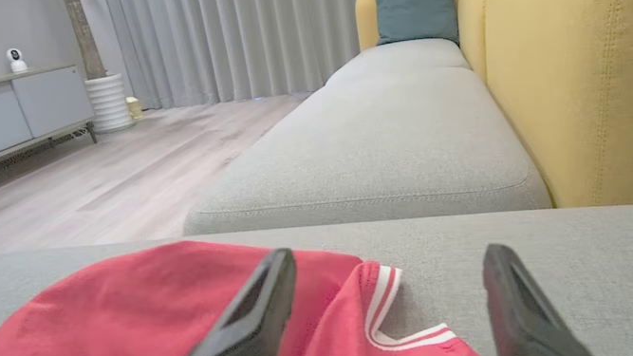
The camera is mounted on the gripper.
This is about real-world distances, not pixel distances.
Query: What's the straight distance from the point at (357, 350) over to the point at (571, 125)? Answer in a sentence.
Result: The direct distance between the point at (357, 350) and the point at (571, 125) works out to 19.0 in.
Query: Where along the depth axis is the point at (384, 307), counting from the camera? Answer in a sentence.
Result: The z-distance from the camera to the point at (384, 307) is 11.0 in.
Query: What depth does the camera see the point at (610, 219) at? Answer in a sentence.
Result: The estimated depth of the point at (610, 219) from the camera is 15.4 in.
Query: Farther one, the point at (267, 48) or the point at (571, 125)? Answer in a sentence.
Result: In this photo, of the point at (267, 48) and the point at (571, 125), the more distant one is the point at (267, 48).
